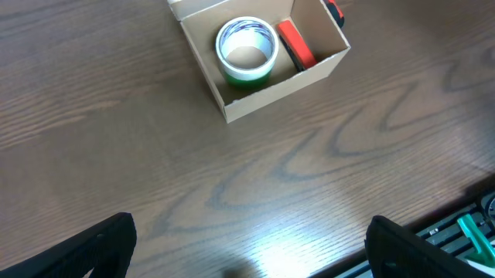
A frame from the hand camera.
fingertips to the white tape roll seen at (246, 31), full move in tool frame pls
Left 0.005 metres / up 0.052 metres / forward 0.351 metres.

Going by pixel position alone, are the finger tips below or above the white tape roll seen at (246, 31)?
Below.

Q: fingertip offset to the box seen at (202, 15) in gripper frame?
Left 0.065 metres / up 0.074 metres / forward 0.317 metres.

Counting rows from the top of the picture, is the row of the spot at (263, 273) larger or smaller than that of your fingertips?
Larger.

